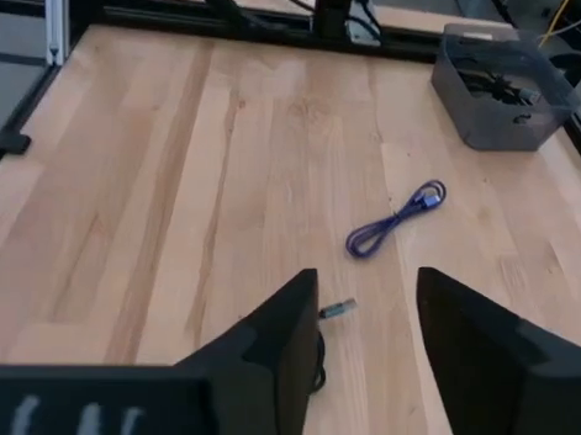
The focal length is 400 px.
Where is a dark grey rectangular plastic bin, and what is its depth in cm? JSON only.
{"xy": [500, 126], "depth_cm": 49.9}
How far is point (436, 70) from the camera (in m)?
0.595
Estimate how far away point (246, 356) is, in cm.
6.1
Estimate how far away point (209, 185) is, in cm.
42.7
